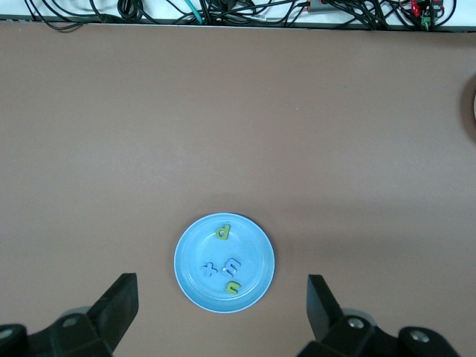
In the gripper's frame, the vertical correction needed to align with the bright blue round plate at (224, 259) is 0.136 m down.
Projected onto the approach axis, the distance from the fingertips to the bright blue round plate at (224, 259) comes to 0.417 m.
